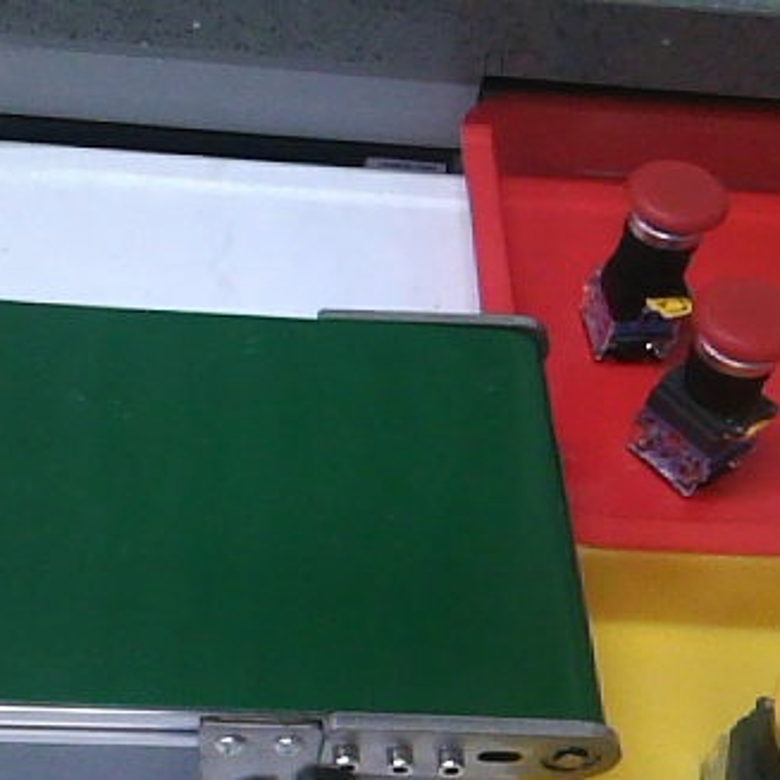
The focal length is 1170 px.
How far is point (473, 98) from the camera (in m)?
0.532
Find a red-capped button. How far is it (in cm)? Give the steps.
Location: (676, 196)
Edges: (630, 197), (726, 197)
Apparent size = 726 - 630 = 96 px
Real size ≈ 3.5 cm
Distance = focal length * real size / apparent size = 1170 * 3.5 / 96 = 42.7 cm
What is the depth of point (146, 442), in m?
0.363
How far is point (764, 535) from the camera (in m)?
0.406
